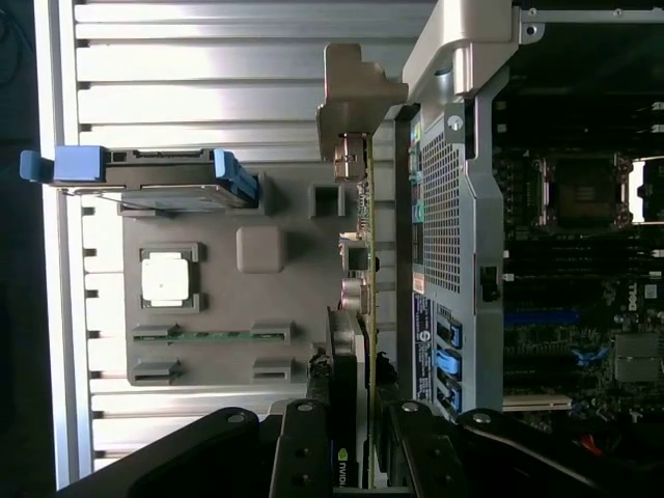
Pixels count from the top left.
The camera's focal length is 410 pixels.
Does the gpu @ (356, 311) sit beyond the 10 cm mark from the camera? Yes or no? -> Yes.
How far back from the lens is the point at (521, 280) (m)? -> Depth: 0.387 m.
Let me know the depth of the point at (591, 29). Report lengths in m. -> The camera is 0.243 m from the point at (591, 29).
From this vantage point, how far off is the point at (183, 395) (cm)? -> Depth: 40.1 cm.
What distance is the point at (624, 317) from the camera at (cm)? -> Roughly 39.2 cm from the viewpoint.
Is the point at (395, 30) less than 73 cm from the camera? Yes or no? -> Yes.
